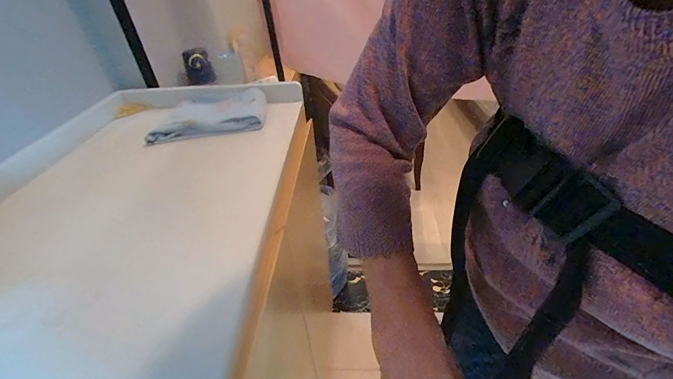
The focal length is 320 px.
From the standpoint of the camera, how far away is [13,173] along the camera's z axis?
0.45m

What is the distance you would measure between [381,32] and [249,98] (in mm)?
434

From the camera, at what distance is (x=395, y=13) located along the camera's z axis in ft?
0.78

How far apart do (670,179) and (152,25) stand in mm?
821

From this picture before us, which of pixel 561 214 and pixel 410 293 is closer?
pixel 561 214

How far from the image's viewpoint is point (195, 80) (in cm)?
69.5

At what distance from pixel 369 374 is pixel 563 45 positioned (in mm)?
929

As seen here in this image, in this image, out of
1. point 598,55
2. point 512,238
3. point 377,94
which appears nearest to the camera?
point 598,55

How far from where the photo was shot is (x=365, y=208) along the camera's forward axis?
0.28 metres

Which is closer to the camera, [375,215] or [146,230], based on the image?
[375,215]

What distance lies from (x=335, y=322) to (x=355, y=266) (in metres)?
0.23

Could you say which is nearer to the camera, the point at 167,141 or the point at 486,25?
the point at 486,25

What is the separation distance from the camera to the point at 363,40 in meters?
0.91

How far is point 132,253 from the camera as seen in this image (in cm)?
55.0

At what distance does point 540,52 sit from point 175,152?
53.2 cm

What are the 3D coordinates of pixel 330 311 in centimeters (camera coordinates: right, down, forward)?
(-2.1, 39.6, 105.6)

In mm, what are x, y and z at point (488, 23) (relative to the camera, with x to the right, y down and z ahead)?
(98, -106, 207)

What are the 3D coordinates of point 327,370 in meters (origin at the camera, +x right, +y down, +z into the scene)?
(-0.024, 0.509, 0.911)

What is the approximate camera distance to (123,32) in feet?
2.04

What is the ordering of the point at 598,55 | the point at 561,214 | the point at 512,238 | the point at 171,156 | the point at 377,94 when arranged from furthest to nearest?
the point at 171,156 > the point at 377,94 > the point at 512,238 > the point at 561,214 > the point at 598,55

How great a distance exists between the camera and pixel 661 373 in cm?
20.0

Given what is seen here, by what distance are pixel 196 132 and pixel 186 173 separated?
7.4cm

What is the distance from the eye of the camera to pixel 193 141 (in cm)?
56.2
